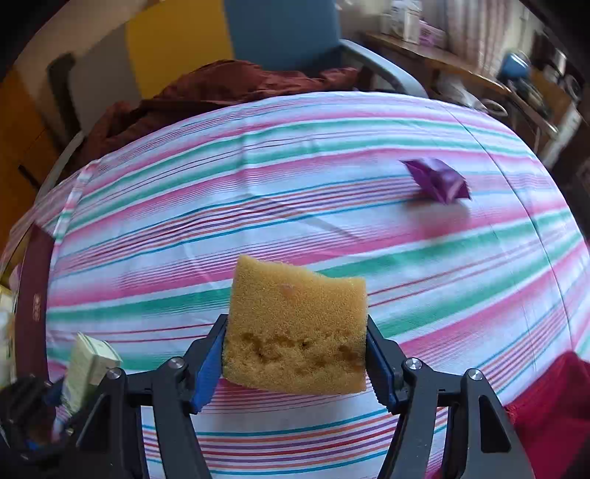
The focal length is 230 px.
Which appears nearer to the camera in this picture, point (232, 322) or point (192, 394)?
point (192, 394)

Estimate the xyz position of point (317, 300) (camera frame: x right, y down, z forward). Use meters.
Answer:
(0.010, 0.019, 0.099)

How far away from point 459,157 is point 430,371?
26.4 centimetres

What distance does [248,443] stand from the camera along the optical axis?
0.349ft

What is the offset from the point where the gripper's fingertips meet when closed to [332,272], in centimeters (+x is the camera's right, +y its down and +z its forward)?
(2.6, -2.6, 2.8)

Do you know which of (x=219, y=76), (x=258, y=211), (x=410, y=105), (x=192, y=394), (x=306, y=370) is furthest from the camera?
(x=219, y=76)

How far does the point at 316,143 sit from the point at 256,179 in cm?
7.8

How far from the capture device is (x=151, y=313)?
0.498 feet

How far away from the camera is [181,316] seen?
15.0 cm

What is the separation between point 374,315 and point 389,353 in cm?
6.0

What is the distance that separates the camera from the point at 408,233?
6.49 inches

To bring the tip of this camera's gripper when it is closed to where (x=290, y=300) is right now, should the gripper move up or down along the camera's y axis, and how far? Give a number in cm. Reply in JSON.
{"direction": "up", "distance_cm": 1.8}

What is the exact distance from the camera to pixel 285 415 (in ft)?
0.378

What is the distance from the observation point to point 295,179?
0.646 ft

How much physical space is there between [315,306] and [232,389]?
0.084 metres

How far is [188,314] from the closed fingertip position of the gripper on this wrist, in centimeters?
8.1

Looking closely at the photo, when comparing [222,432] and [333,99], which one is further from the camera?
[333,99]

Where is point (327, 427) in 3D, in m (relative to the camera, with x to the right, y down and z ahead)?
(0.020, 0.104, 0.109)

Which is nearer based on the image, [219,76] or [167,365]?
[167,365]

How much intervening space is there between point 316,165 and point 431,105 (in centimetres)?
27.4

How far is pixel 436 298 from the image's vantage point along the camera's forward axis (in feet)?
0.459

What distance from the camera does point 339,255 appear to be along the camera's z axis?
162 mm

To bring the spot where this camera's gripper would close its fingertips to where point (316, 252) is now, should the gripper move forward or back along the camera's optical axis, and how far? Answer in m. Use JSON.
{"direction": "forward", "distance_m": 0.035}

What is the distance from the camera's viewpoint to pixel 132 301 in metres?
0.157

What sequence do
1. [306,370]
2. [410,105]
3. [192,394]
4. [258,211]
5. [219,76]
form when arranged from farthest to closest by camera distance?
1. [219,76]
2. [410,105]
3. [258,211]
4. [306,370]
5. [192,394]

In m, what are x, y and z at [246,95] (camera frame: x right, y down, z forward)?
(-0.091, -0.309, 0.345)

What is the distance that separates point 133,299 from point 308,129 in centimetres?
25.1
